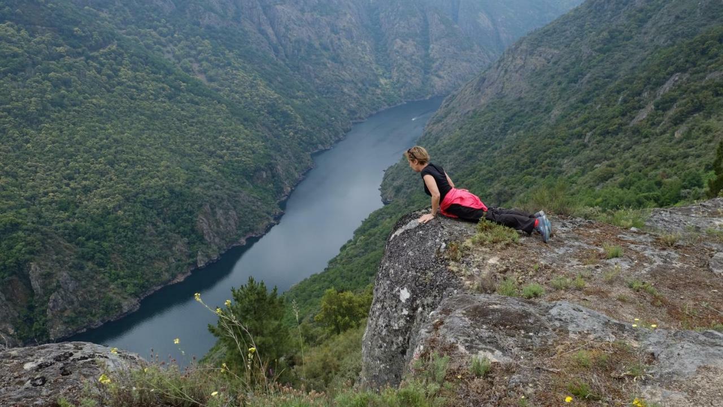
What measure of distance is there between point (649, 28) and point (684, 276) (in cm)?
9689

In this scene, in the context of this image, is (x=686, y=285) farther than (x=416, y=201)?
No

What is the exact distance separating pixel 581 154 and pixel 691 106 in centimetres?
1407

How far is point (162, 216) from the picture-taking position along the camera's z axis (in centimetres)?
7931

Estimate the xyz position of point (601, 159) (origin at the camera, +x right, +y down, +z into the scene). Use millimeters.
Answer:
(29378, -5364, 46250)

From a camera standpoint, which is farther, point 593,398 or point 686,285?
point 686,285

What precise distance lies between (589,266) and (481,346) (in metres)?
2.97

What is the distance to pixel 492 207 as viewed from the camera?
7035 millimetres

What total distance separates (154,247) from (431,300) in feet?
261

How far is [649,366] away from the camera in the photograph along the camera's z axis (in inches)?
134

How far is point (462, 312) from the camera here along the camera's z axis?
464 centimetres

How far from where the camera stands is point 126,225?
71.8 meters

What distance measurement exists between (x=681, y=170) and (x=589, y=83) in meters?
58.8

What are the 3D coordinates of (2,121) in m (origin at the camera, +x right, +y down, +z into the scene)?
(-66.86, -15.20, 70.31)

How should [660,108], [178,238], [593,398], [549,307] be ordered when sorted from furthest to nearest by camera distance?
[178,238] → [660,108] → [549,307] → [593,398]

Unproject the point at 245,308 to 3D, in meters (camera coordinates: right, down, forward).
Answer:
(-5.20, 4.69, 16.91)

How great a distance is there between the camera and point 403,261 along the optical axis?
6672mm

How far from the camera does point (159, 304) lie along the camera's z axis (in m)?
64.0

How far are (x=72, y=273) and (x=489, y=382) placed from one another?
76773 millimetres

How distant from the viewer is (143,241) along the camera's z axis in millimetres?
73000

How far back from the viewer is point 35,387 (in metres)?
3.53

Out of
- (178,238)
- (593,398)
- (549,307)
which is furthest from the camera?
(178,238)

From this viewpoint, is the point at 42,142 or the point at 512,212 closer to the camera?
the point at 512,212
